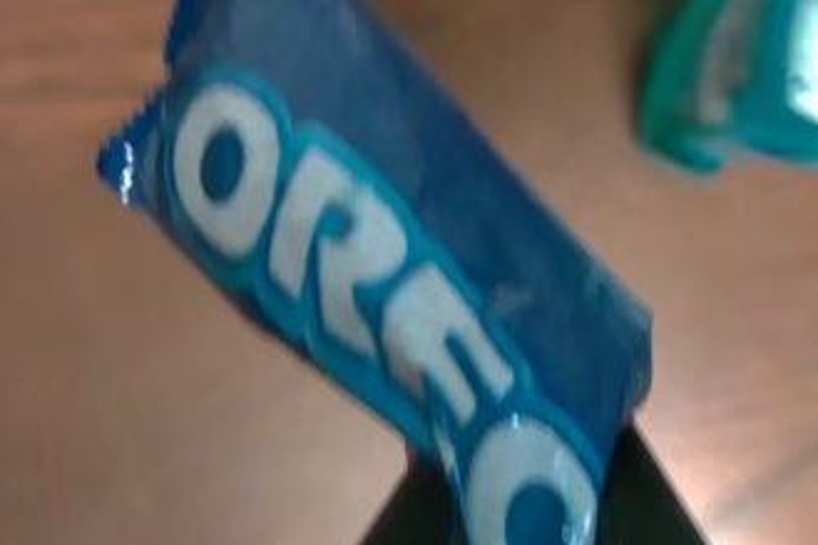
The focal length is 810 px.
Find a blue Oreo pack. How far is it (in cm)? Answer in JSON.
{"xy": [302, 158], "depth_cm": 7.6}
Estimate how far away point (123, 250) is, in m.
0.28
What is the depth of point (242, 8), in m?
0.08
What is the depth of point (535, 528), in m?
0.07
